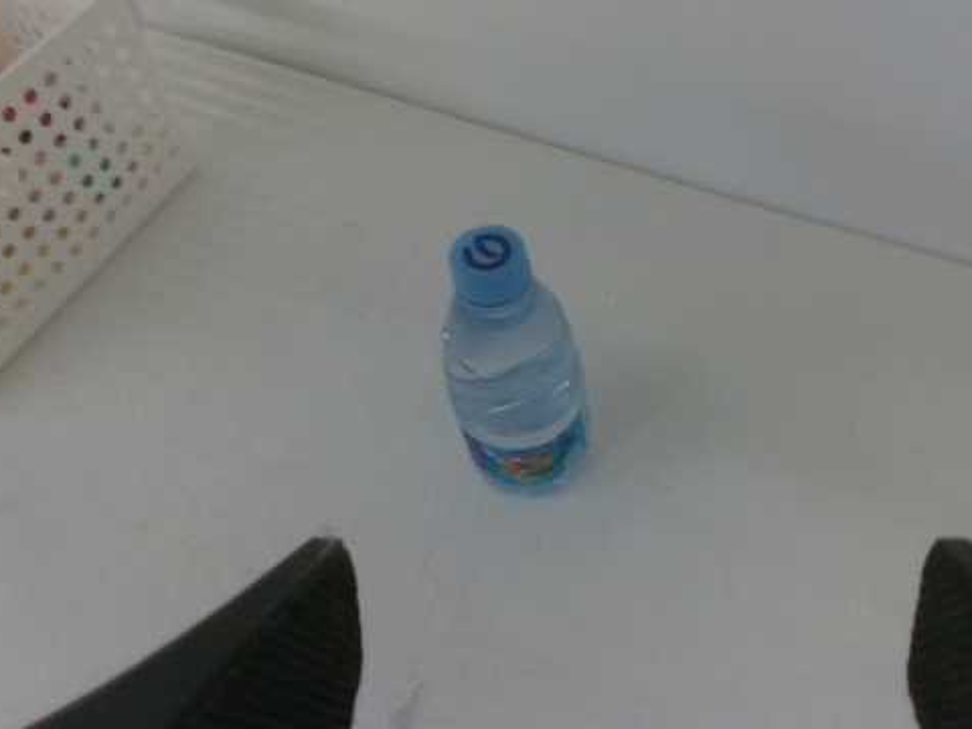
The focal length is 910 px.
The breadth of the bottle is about 5.9 cm.
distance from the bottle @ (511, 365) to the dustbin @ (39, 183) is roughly 31.9 cm
